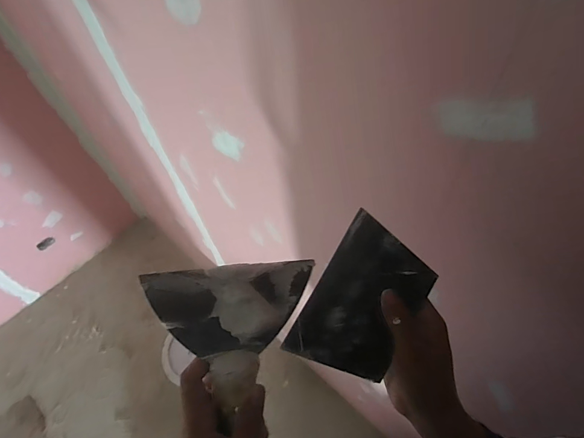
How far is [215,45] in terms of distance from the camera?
0.482 m

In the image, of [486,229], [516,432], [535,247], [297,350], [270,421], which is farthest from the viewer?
[270,421]

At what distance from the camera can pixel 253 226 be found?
2.912ft

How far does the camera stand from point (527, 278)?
44.3 centimetres

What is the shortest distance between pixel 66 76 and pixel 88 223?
1.036m

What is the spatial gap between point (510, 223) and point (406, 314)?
236mm

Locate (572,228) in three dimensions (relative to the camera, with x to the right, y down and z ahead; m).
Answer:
(0.300, 0.010, 0.360)

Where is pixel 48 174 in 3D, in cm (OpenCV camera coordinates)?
(-131.7, -24.1, 191.6)

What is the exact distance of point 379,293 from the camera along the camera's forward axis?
1.053ft

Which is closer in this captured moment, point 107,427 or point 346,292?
point 346,292

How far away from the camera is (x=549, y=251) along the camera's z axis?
39.3 cm

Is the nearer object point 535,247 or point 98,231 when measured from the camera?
point 535,247

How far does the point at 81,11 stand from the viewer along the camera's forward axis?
0.745 meters

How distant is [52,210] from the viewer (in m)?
2.007

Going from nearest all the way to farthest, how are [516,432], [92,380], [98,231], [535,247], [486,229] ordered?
[535,247], [486,229], [516,432], [92,380], [98,231]

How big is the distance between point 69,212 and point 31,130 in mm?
529

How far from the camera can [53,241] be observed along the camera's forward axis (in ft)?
6.845

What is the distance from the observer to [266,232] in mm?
847

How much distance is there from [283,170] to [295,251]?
0.250 m

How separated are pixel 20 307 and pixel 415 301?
2650mm

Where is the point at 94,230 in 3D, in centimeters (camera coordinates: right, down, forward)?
(-126.4, 7.5, 225.3)

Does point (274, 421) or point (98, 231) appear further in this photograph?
point (98, 231)

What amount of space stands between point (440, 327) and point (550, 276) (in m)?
0.199
